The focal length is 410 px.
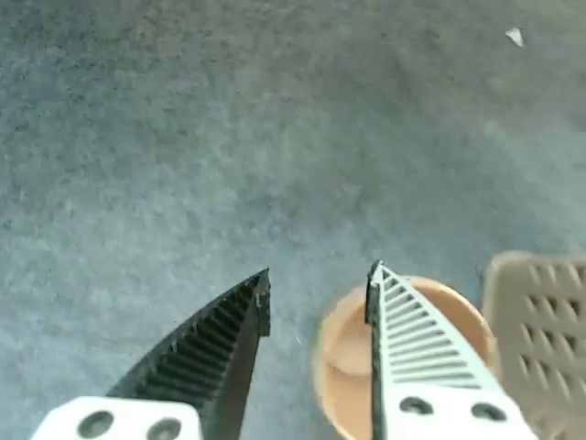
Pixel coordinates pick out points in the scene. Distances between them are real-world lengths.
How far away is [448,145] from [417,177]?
29 mm

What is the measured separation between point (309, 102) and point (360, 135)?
0.039m

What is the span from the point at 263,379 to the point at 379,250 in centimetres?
10.4

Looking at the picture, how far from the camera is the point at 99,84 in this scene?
0.264 meters

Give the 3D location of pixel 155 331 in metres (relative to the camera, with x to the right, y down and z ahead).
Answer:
(-0.083, 0.067, 0.249)

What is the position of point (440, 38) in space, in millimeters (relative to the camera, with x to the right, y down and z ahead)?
(97, -118, 271)

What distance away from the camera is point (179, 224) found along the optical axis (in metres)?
0.255

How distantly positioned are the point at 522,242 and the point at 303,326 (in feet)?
0.474

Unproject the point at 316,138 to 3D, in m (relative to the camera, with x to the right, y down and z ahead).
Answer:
(0.015, -0.052, 0.262)

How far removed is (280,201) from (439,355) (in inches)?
6.93

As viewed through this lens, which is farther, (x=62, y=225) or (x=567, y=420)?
(x=62, y=225)

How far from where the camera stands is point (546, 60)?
270 millimetres

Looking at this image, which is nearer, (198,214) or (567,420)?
(567,420)

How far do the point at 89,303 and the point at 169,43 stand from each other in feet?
0.559

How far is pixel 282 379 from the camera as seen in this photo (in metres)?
0.247

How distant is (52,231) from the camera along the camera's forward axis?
0.254 metres

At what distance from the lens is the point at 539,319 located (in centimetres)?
20.3

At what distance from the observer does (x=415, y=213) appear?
257mm

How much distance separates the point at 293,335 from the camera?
9.81 inches

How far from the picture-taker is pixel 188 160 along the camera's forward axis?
25.9 cm

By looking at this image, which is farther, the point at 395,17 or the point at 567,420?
the point at 395,17
